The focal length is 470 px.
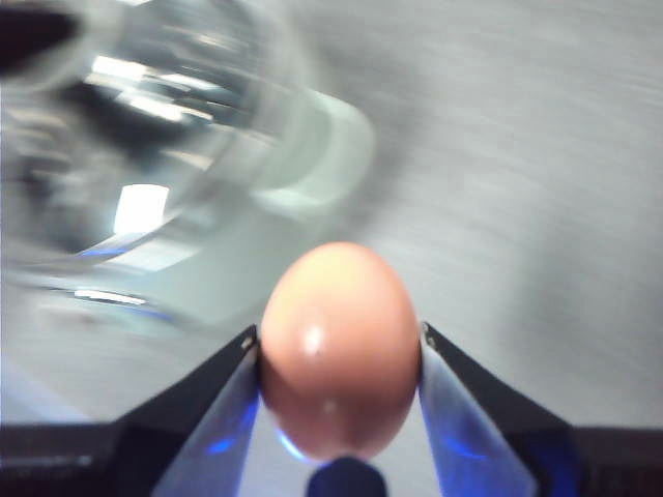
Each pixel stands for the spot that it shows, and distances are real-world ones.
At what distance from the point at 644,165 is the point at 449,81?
0.17 meters

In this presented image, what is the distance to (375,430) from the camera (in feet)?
0.35

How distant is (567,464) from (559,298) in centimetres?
27.9

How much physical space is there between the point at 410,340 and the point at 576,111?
325 millimetres

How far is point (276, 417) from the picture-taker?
112 mm

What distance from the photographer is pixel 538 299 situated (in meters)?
0.32

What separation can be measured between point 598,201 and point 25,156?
0.40m

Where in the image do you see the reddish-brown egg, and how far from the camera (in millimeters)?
(341, 347), 105 millimeters

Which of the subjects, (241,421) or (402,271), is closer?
(241,421)

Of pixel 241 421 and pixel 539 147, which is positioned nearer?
pixel 241 421

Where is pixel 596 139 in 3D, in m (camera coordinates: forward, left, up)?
(0.349, -0.191, 0.080)

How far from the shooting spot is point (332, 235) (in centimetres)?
32.0

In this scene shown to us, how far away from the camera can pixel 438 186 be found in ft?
1.21

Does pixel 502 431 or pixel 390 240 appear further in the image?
pixel 390 240

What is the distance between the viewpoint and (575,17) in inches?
15.61

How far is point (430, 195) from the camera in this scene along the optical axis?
36.8 centimetres

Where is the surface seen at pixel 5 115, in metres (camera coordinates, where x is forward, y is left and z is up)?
(0.317, 0.226, 0.089)

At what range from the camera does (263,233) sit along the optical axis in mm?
263
